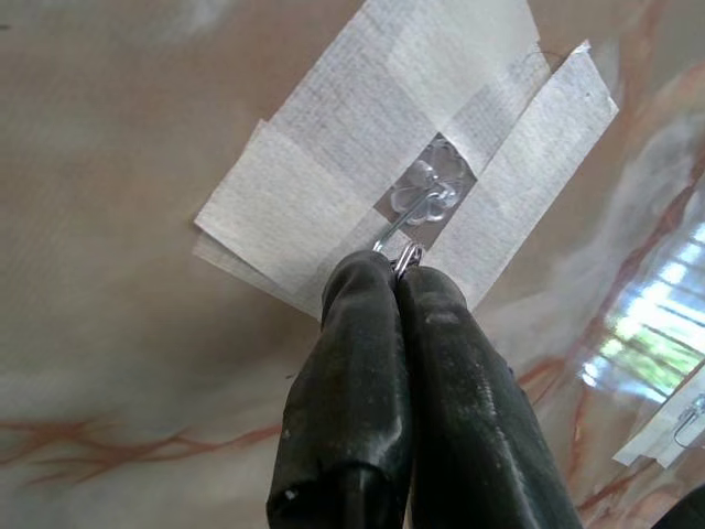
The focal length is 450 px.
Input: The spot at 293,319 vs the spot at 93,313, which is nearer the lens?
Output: spot at 93,313
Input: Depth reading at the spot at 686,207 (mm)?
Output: 188
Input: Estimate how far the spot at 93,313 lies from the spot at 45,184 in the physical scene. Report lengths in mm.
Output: 31
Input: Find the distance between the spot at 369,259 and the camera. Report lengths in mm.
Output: 112
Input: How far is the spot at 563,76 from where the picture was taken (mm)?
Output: 126
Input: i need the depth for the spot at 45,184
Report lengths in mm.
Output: 84
